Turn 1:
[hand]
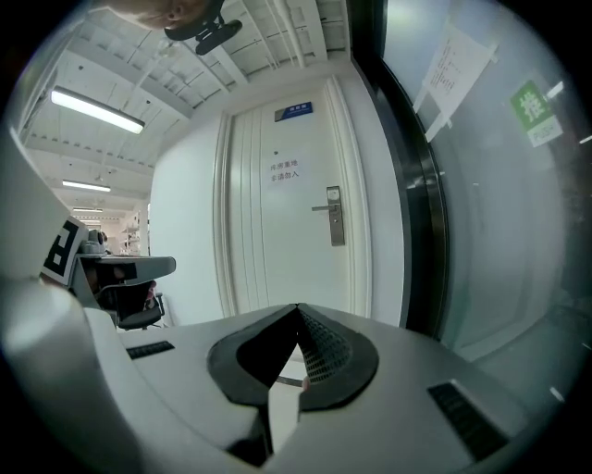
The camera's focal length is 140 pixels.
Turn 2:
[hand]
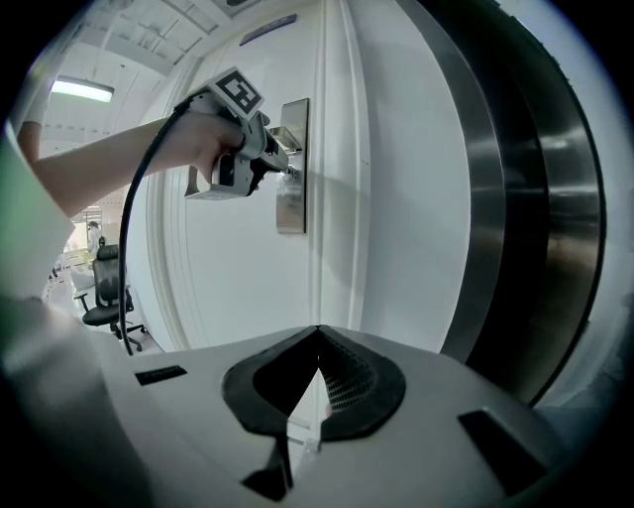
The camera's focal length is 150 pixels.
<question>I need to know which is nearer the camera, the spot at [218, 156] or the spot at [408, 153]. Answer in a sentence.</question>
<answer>That would be the spot at [218, 156].</answer>
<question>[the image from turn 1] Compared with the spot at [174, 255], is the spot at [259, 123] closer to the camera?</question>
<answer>yes</answer>
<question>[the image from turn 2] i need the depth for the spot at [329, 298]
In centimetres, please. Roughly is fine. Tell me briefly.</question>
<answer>Around 27 cm.</answer>
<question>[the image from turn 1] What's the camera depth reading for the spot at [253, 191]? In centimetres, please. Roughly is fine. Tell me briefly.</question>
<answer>91 cm from the camera.</answer>
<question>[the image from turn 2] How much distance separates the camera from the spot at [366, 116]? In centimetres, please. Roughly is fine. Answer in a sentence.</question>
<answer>The spot at [366, 116] sits about 19 cm away.</answer>
